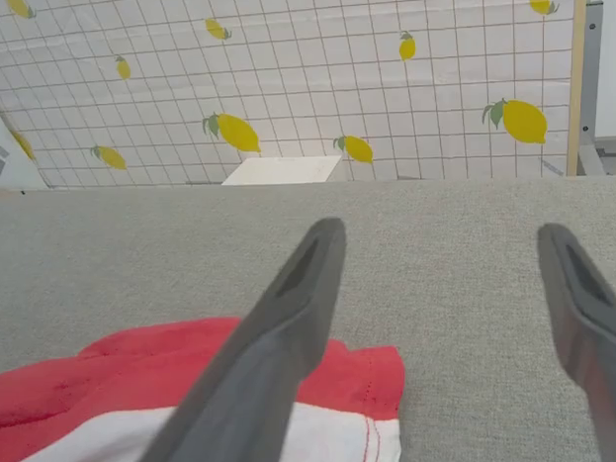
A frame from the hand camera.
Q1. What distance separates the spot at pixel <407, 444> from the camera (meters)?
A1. ~0.228 meters

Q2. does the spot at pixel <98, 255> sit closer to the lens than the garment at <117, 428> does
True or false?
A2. false

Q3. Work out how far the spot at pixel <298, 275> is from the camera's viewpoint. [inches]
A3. ~3.6 inches

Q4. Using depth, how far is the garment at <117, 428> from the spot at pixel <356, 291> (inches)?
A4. ~6.0 inches

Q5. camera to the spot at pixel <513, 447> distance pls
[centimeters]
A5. ~20.9 centimeters

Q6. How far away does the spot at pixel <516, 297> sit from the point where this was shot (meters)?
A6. ~0.278 meters

